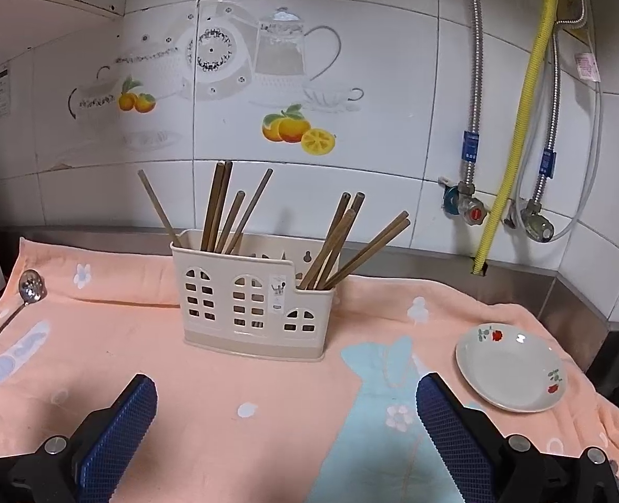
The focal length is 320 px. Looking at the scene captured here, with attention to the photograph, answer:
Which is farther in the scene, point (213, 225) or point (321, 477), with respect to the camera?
point (213, 225)

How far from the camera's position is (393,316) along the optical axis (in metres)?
0.486

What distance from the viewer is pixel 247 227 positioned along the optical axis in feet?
1.567

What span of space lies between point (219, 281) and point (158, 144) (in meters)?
0.238

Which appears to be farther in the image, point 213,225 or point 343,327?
point 343,327

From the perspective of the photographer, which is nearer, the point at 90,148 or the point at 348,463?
the point at 348,463

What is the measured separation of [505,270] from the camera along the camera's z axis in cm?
46.6

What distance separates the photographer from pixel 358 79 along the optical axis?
0.389 m

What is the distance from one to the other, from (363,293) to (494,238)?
242 millimetres

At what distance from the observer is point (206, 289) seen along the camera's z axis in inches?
14.35

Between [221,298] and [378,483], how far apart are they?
0.877 ft

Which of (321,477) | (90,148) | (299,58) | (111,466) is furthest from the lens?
(90,148)

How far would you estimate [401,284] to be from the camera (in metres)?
0.471

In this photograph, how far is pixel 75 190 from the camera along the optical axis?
0.448m

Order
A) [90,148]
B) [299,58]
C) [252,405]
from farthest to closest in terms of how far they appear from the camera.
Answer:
[90,148] → [299,58] → [252,405]

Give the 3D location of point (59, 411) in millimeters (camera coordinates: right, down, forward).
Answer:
(-285, 176, 254)

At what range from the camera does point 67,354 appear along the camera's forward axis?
0.337m

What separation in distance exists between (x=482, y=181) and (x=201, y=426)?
1.635 feet

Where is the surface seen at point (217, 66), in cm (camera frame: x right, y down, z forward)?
(-11.9, -25.9, 38.1)

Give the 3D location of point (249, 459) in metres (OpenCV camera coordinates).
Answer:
(-0.055, 0.198, 0.261)

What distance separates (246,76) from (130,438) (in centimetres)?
43.2

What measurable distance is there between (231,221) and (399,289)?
0.275 meters

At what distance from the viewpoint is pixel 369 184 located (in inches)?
17.65
